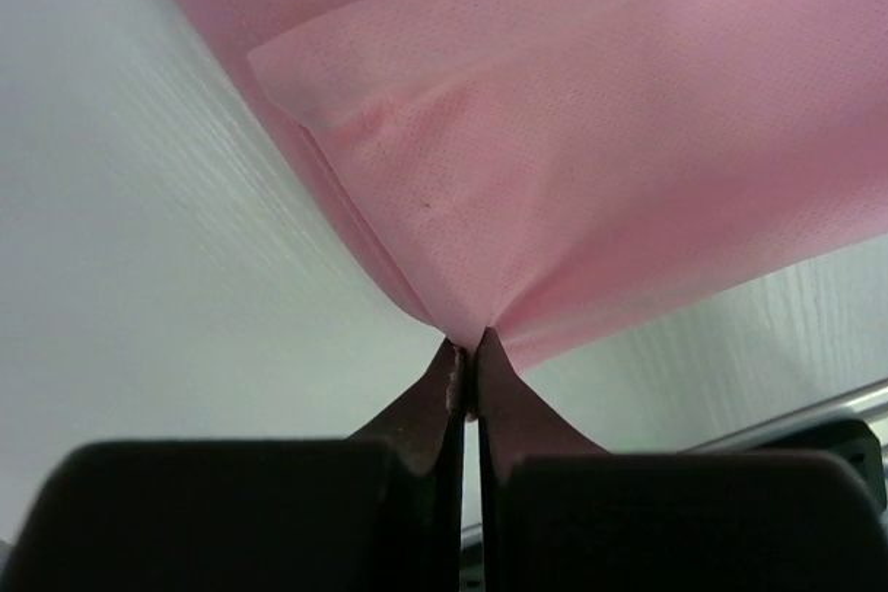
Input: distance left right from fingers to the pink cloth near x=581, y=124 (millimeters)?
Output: Right: 30mm.
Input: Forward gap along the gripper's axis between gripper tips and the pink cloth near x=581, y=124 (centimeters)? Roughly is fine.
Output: 4cm.
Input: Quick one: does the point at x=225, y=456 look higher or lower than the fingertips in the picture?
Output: Lower.
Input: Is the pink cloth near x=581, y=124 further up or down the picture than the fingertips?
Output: Up.
